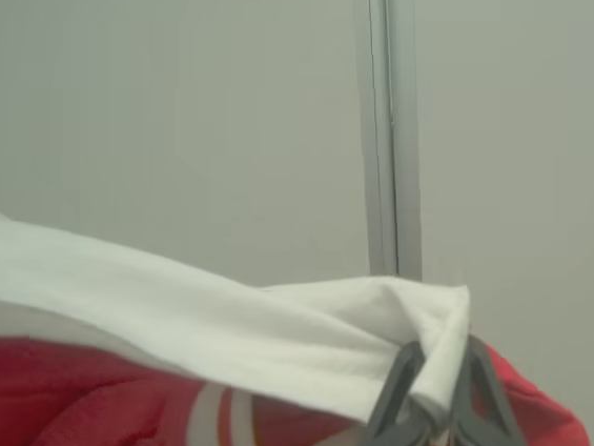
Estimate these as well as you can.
distance to the spot at (x=164, y=16) minus distance to the spot at (x=509, y=257) (centimeters): 19.2
farther from camera (the spot at (x=288, y=60) vs the spot at (x=519, y=119)): spot at (x=288, y=60)
the spot at (x=538, y=288) z-depth (centimeters): 58.2
